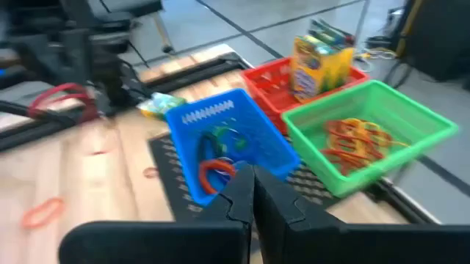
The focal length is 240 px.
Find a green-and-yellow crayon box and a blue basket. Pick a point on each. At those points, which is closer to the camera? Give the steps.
Green-and-yellow crayon box: at (320, 62), depth ≈ 30.9 cm
Blue basket: at (229, 109), depth ≈ 34.8 cm
Comparison: 30.9 < 34.8
Closer: green-and-yellow crayon box
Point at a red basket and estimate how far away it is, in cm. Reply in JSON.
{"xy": [266, 78], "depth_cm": 39.0}
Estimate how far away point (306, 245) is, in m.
0.05
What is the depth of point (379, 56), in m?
2.27
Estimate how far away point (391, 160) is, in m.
0.23
